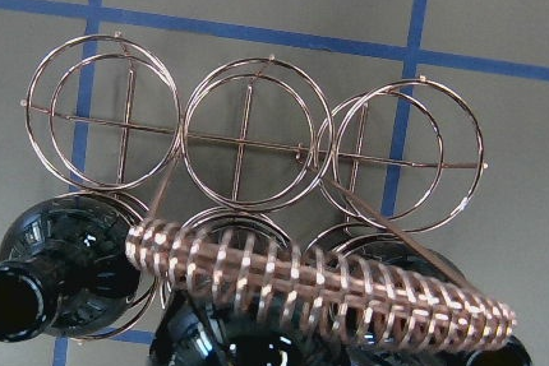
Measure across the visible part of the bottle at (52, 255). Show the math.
Physical span ~ 6.6 cm
Edge pixels: (49, 199), (58, 334)
Span in the image = sqrt((58 - 49)**2 + (334 - 199)**2) = 135 px
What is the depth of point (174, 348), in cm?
19.6
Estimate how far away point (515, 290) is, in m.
0.463
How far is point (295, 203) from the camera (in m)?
0.449
